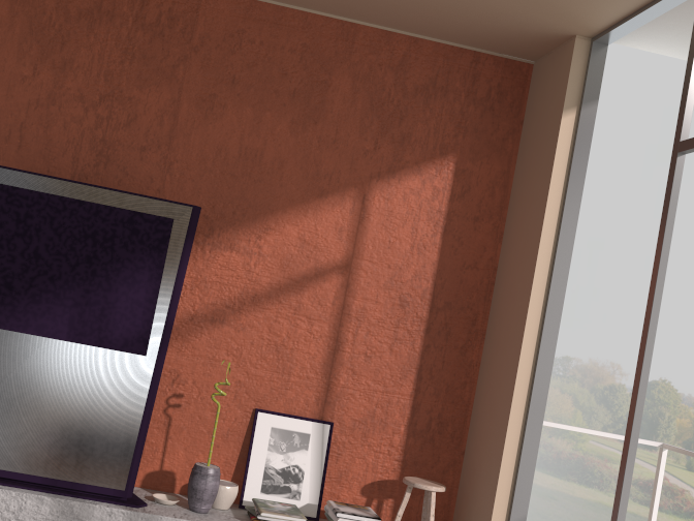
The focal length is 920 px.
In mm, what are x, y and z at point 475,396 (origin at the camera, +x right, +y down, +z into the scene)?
(752, 798, 5457)

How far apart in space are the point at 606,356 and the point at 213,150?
1771 cm

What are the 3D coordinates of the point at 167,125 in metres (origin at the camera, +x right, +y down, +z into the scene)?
(-1.03, -0.77, 5.19)

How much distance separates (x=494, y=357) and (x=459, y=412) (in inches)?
16.5

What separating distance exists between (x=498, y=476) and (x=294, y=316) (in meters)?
1.42

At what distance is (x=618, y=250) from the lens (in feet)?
71.0

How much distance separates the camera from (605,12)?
184 inches

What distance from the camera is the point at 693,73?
4067mm

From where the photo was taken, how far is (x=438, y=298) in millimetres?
5449

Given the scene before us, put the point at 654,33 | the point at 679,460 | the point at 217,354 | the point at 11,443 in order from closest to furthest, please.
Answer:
the point at 11,443 → the point at 654,33 → the point at 217,354 → the point at 679,460

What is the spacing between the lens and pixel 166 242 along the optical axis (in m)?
4.76

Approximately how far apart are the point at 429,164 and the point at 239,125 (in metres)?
1.15

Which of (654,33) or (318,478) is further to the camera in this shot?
(318,478)

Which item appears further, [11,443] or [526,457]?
[526,457]

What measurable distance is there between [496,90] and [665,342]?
658 inches

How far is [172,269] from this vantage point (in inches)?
187

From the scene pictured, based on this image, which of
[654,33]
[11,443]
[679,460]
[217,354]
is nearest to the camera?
[11,443]

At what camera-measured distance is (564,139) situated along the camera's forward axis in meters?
5.02

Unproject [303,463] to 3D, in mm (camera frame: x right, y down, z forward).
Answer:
(-251, 1152, 5204)

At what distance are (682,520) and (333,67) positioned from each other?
17.7 metres

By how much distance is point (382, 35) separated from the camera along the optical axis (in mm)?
5445

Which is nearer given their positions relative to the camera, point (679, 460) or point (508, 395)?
point (508, 395)

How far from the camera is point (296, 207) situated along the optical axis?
5.31 metres
